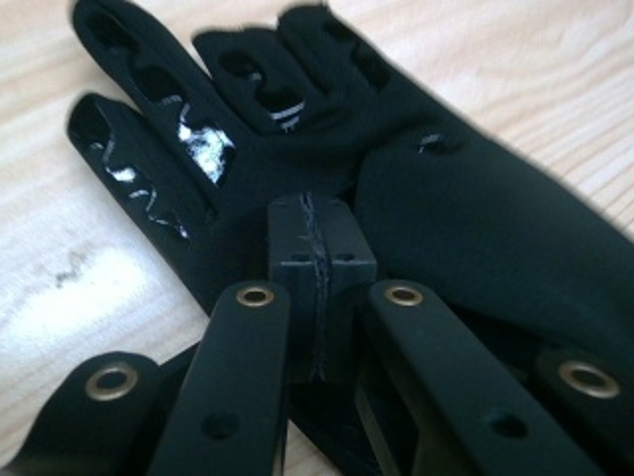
**Question:** Let me know the depth of the palm fabric at [470, 229]. Use a full sentence.
**Answer:** Relative to the camera, the palm fabric at [470, 229] sits at a depth of 0.123 m.

**Question:** Is the separation between the spot at [371, 104] and the camera under 0.3 m? True or false?
**Answer:** True.

**Question:** the spot at [403, 367] vs the spot at [520, 36], which is further away
Use a full sentence.
**Answer:** Of the two, the spot at [403, 367] and the spot at [520, 36], the farther is the spot at [520, 36].

**Question:** I need the actual distance from the palm fabric at [470, 229] to the spot at [403, 367], not the on-screen one. Use a full sentence.
**Answer:** The distance from the palm fabric at [470, 229] to the spot at [403, 367] is 0.069 m.

**Question:** Next, the distance between the spot at [520, 36] and the spot at [88, 199]. Use a full sentence.
**Answer:** The spot at [520, 36] and the spot at [88, 199] are 0.162 m apart.

**Question:** Camera distance of the spot at [365, 84]? Use a full sentence.
**Answer:** The spot at [365, 84] lies at roughly 0.139 m from the camera.

